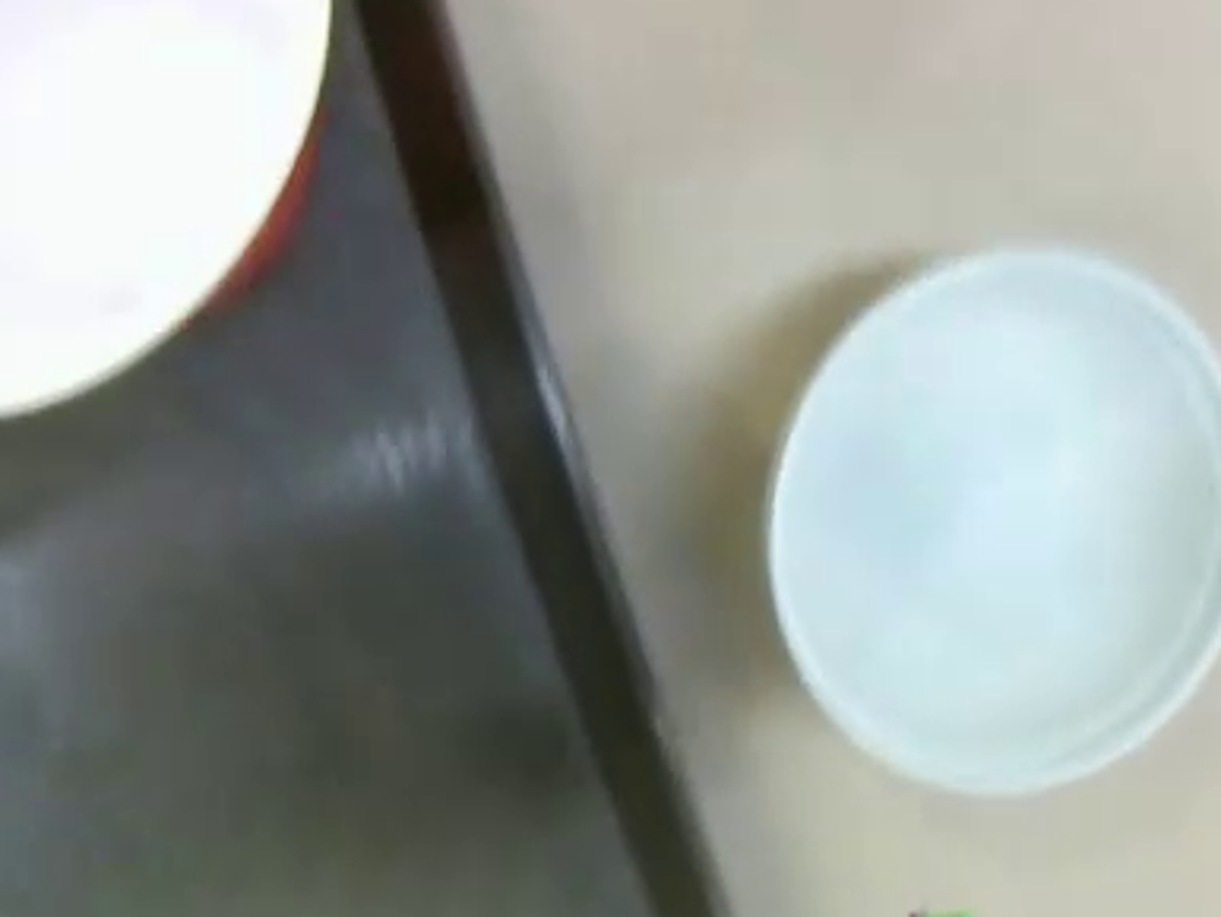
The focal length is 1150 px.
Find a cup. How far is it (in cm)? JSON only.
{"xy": [39, 77], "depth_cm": 13.4}
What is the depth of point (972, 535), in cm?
27.7
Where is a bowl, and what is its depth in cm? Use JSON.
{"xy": [1010, 520], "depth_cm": 27.9}
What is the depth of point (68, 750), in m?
0.24
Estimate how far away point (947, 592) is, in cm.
27.8
